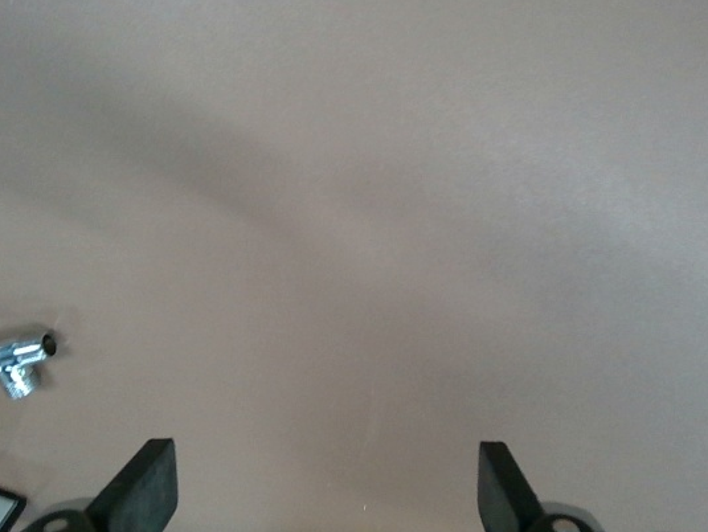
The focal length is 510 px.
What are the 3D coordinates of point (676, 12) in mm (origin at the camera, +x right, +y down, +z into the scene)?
(174, -137, 275)

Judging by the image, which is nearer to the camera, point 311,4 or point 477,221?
point 311,4

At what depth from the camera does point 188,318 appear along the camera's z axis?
327 mm

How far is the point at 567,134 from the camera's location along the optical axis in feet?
0.969

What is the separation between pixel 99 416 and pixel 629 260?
367 mm

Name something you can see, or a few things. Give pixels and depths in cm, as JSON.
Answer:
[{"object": "chrome fitting", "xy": [8, 360], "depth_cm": 31.1}]

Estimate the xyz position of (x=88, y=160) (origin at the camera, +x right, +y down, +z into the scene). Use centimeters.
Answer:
(-15.0, -5.9, 29.1)

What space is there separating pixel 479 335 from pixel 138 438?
0.247m

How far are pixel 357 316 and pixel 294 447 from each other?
0.113 m

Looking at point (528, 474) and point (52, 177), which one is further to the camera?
point (528, 474)

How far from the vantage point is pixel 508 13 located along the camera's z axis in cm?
27.2

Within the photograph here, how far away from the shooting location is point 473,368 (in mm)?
348

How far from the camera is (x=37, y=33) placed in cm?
26.8

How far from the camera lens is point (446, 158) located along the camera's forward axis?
0.977 feet

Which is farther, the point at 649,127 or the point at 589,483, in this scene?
the point at 589,483

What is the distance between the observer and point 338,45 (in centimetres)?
27.5

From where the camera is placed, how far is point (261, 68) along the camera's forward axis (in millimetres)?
277
